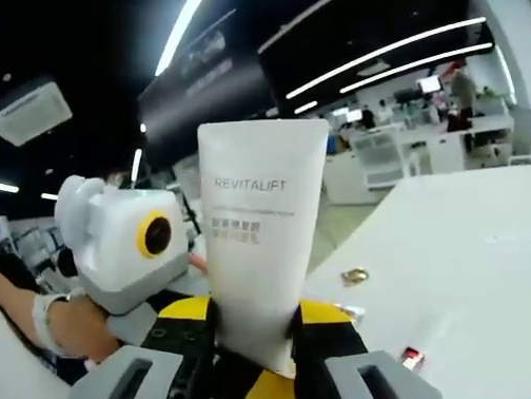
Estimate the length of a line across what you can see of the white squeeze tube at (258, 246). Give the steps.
Actual size ~ 4.0 cm
Opposite edges: (207, 246), (311, 246)
Size in pixels = 311 - 207 = 104 px
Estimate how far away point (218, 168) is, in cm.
7.5
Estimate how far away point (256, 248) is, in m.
0.078
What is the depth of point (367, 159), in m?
1.867
